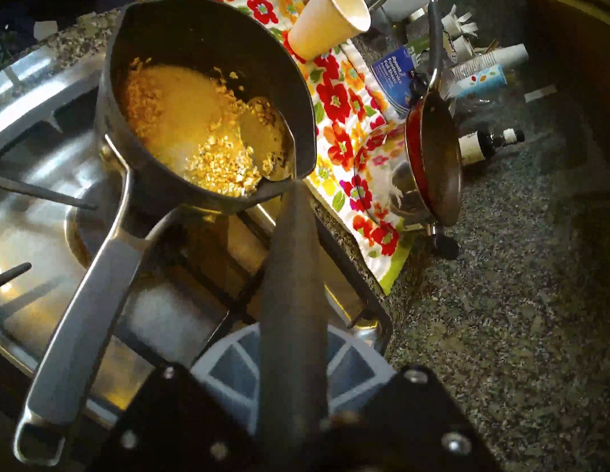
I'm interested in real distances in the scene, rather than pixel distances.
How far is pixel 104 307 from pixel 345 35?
1.393 feet

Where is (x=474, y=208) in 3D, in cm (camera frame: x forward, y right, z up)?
(60.3, 38.0, 6.2)

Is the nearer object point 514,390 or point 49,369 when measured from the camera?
point 49,369

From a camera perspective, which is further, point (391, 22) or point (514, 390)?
point (391, 22)

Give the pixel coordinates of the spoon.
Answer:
(292, 280)

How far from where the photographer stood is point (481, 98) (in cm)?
88.3

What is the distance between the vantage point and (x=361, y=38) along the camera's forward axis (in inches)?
22.69

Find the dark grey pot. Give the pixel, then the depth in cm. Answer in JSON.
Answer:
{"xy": [208, 23], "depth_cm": 18.2}

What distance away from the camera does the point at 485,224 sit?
1.794 feet

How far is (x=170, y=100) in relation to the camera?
0.688 feet

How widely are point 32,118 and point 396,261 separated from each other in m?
0.516

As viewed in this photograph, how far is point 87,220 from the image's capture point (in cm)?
19.5

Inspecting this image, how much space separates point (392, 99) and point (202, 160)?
0.481 metres

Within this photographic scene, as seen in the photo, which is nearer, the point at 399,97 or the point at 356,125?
the point at 356,125

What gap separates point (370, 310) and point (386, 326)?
0.126 feet

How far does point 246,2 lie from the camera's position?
359 millimetres

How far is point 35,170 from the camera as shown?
177 mm

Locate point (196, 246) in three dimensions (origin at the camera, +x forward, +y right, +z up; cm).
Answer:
(24.0, -9.6, -0.9)

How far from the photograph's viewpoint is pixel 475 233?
54.6 centimetres
